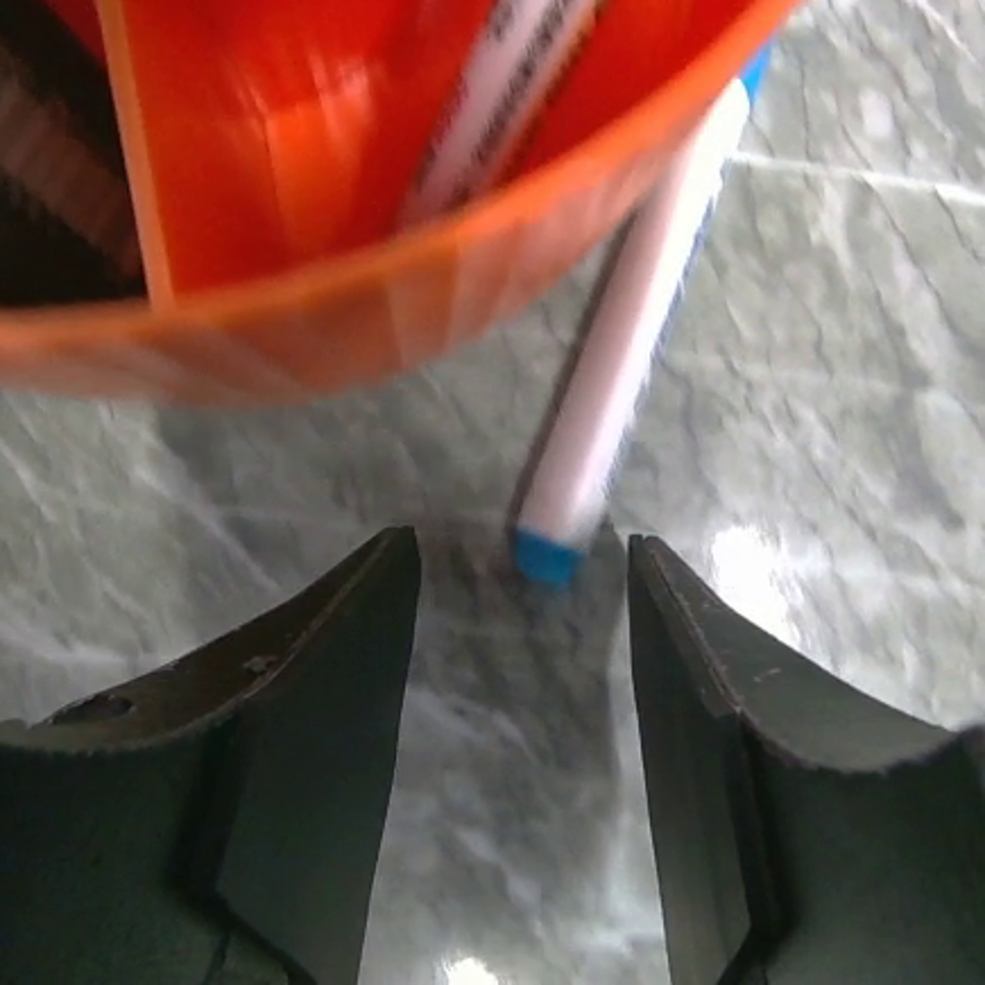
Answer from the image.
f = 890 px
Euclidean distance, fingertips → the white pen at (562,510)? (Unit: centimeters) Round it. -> about 1 centimetre
